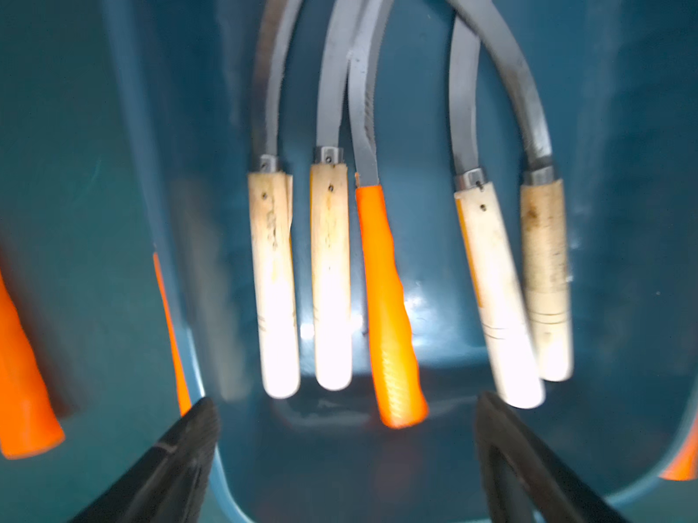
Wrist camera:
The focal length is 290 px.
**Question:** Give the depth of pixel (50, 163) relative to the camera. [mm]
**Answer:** 156

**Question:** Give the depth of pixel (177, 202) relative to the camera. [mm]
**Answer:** 117

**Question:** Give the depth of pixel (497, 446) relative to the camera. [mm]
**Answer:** 86

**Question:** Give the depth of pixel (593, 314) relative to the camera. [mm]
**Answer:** 192

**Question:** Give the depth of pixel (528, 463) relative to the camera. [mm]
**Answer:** 74

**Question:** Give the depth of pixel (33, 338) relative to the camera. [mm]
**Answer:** 180

